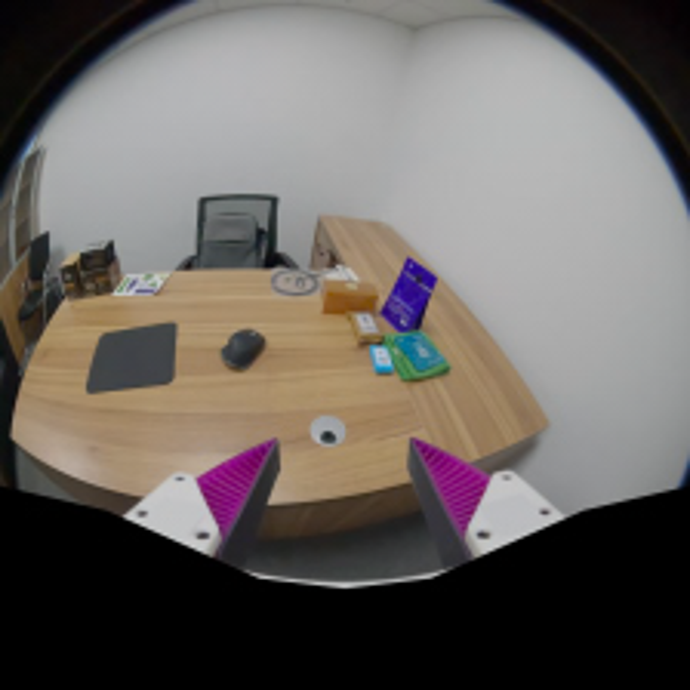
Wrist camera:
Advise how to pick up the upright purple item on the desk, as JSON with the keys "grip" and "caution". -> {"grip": "pinch it gently by its side edges", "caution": "avoid bending it or knocking it over"}
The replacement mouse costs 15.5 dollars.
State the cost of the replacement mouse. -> 15.5 dollars
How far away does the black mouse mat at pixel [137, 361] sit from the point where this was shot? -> ~48.3 cm
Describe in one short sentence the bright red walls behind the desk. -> The walls behind the desk are white, not bright red.
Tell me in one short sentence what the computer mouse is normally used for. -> It is used to move a pointer and click on things on a computer screen.
